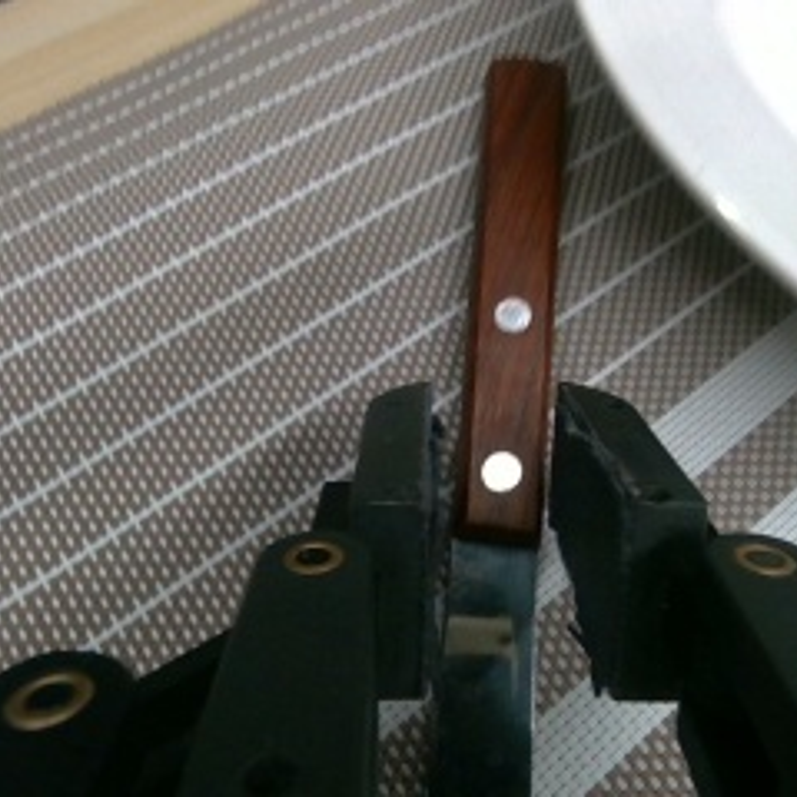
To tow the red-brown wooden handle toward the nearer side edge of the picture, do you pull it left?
no
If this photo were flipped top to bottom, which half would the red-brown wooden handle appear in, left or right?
right
